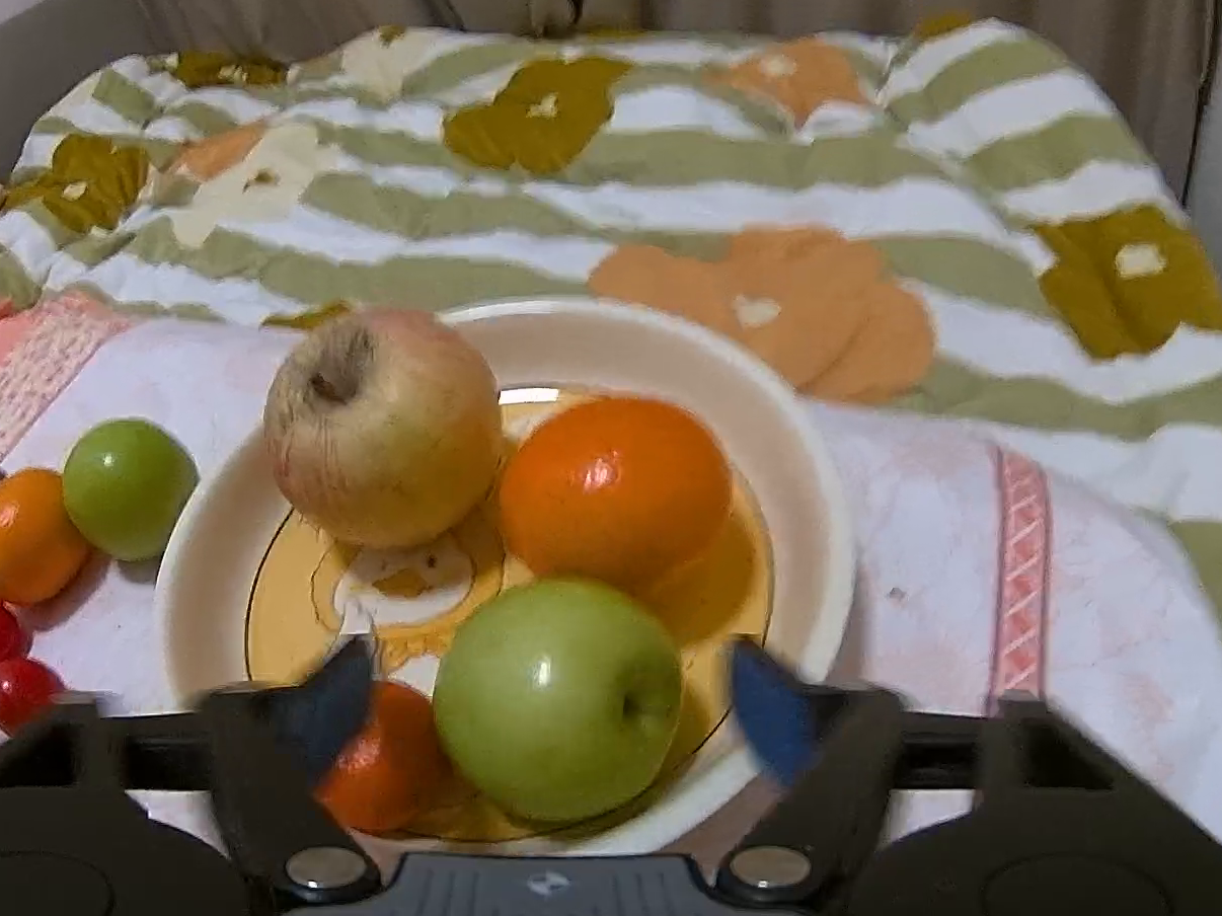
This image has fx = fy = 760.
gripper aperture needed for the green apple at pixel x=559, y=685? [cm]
about 5.1 cm
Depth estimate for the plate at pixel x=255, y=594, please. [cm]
about 23.3 cm
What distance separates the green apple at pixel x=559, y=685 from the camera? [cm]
about 14.2 cm
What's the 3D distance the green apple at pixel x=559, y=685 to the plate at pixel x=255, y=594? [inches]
about 5.2 in
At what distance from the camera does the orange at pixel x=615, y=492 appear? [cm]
about 17.9 cm
